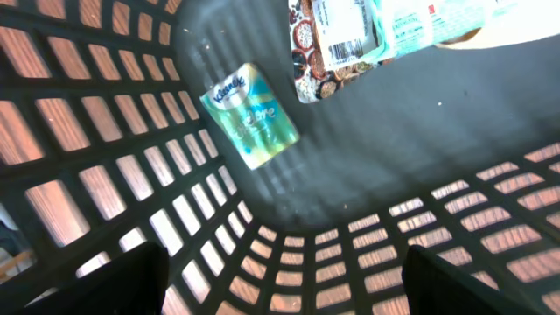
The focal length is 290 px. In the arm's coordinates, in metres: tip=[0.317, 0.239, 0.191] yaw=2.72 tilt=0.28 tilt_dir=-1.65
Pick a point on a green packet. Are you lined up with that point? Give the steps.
Green packet: at (241, 105)
Where the gripper would land: (297, 161)
Gap right in the image ~ -0.045 m
Gap up in the image ~ 0.049 m
Image right, in the arm's axes = (cos(yaw), sin(yaw)) = (cos(2.72), sin(2.72)) = (-0.912, 0.409)
Image up, in the arm's axes = (-sin(yaw), cos(yaw)) = (-0.409, -0.912)
Move = gap right * image right + gap up * image up = -0.045 * (-0.912, 0.409) + 0.049 * (-0.409, -0.912) = (0.021, -0.063) m
Goal = tip + move = (0.317, 0.239) + (0.021, -0.063) = (0.338, 0.176) m
Distance to move = sqrt(0.021**2 + (-0.063)**2) = 0.066 m
Lined up (within 0.02 m)? 0.066 >= 0.02, so no
